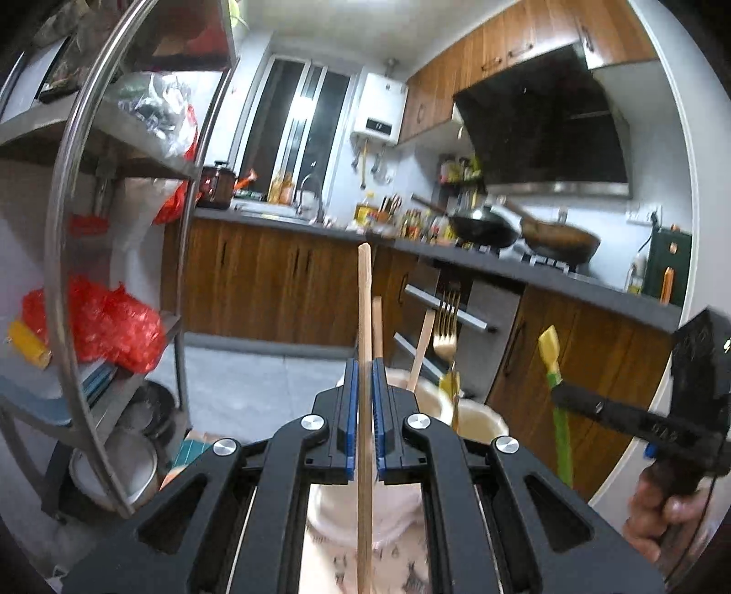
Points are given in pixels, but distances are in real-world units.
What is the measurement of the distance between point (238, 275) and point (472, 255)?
3.848ft

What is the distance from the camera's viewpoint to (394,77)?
5.880 feet

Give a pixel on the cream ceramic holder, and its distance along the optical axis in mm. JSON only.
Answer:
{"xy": [430, 402], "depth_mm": 202}

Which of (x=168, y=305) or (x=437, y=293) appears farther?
(x=168, y=305)

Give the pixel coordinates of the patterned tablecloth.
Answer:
[402,562]

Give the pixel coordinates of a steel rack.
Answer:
(58, 256)

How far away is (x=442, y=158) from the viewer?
1.849 metres

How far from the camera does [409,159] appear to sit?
1878 mm

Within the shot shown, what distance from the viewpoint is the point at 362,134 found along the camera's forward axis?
1816mm

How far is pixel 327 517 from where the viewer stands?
19.3 centimetres

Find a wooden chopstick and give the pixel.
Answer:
[364,329]

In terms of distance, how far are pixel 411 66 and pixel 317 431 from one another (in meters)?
2.593

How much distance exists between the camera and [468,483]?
0.055 metres

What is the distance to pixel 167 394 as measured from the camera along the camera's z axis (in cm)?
72.2

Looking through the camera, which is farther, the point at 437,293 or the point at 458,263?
the point at 437,293

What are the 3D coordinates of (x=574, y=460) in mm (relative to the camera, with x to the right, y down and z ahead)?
(450, 340, 391)

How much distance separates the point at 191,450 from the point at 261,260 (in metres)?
1.303

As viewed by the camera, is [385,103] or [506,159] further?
[385,103]

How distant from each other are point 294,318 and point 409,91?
6.238 feet

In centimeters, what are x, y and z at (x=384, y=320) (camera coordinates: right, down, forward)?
(10.9, 10.2, 140.1)

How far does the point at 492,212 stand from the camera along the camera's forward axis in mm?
1103
